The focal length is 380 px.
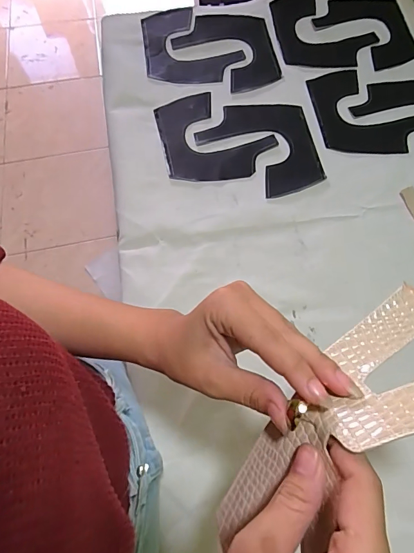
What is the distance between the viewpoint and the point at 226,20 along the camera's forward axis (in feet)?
2.229

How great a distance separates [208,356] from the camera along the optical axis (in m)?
0.230

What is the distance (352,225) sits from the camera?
1.701ft

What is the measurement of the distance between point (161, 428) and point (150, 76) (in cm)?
56.0

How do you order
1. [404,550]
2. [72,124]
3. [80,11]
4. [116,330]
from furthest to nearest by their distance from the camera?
[80,11]
[72,124]
[404,550]
[116,330]

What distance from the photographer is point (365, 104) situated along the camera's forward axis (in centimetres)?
59.5

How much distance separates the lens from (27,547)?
0.164 m

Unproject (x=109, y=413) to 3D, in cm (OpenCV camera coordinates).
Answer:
(-6.4, 9.0, 27.4)

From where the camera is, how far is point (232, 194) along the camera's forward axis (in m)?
0.560

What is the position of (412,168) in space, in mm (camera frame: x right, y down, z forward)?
(317, -167, 549)

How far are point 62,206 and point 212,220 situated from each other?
105.5 cm

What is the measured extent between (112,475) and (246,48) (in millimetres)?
680

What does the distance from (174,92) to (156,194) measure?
20.7 cm

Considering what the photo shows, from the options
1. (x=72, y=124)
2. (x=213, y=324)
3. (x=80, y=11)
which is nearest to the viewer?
(x=213, y=324)

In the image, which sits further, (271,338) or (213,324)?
(213,324)

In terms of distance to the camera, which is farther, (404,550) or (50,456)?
(404,550)

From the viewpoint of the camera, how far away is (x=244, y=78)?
63.2 cm

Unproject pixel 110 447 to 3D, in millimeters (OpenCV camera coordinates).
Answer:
(-59, 106, 260)

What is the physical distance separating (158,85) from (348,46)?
1.150 feet

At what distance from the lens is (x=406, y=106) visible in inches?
22.93

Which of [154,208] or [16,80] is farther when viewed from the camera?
[16,80]

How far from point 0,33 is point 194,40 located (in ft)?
4.879

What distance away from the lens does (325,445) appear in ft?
0.615
